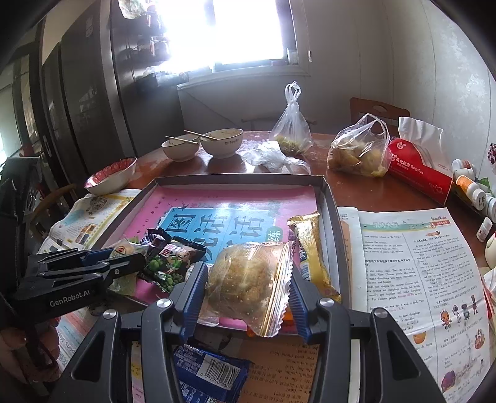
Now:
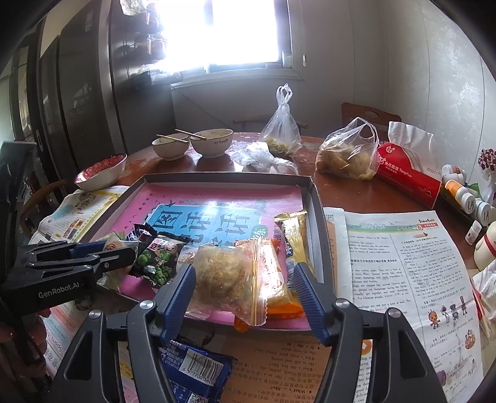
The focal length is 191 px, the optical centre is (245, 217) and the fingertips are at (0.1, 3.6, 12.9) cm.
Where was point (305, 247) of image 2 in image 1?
[319, 250]
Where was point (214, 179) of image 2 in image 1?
[226, 181]
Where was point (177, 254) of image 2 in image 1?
[189, 261]
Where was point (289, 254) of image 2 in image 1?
[302, 258]
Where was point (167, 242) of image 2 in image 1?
[179, 249]
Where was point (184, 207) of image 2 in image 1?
[197, 210]
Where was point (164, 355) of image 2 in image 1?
[181, 360]
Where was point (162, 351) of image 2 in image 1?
[180, 357]
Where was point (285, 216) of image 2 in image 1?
[297, 219]
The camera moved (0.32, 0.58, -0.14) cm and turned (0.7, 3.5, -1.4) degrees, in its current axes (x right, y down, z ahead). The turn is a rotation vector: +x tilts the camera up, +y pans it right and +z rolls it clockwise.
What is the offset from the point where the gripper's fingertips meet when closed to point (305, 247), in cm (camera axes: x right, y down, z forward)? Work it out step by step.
Match in image 1: (319, 250)
Lens distortion: small
With the camera's turn undone = (319, 250) rotated by (-0.7, -3.5, 1.4) degrees = (305, 253)
Shift in y = 253 - 247 = 6 px, too small to triangulate
Depth by eye ~ 17.0 cm
Right of the camera ~ 5.6 cm
Down from the camera ~ 2.9 cm
From the fingertips = (right, down, depth) - fingertips = (5.6, 2.9, 17.0) - (0.1, 3.6, 12.9) = (5.5, -0.7, 4.1) cm
If I closed now, would that point be between the fingertips? no
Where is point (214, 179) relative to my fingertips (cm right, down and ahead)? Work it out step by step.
Match in image 1: (226, 181)
Lens distortion: small
With the camera's turn undone = (226, 181) rotated by (-0.7, -3.5, 1.4) degrees = (215, 183)
Shift in y = 183 - 179 = 4 px, too small to triangulate
Depth by eye ~ 30.8 cm
Right of the camera ~ -5.2 cm
Down from the camera ~ -6.2 cm
From the fingertips = (right, down, depth) - fingertips = (-5.2, -6.2, 30.8) - (0.1, 3.6, 12.9) = (-5.3, -9.8, 17.9) cm
If I closed now, would that point be between the fingertips? no
